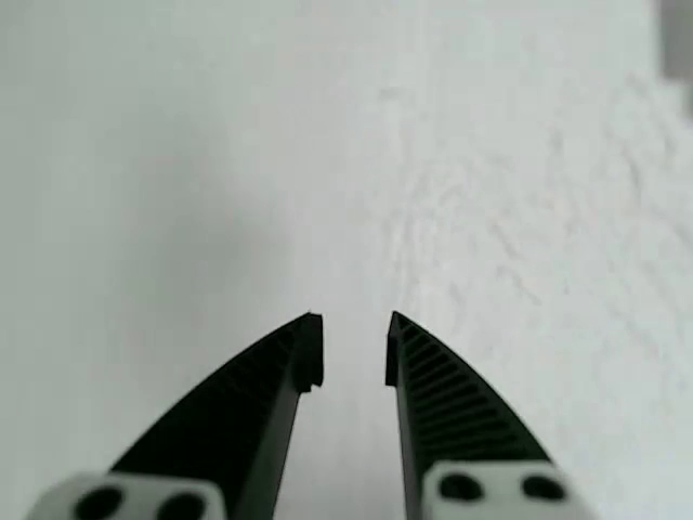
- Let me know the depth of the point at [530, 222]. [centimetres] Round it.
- Roughly 26 cm
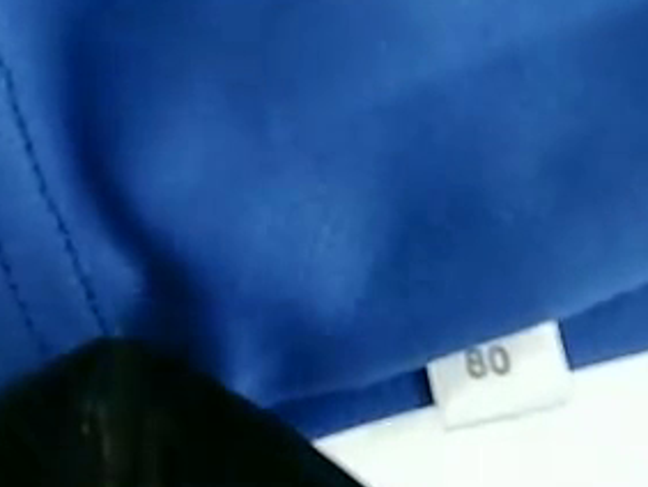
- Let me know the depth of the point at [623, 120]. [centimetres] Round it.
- Roughly 11 cm
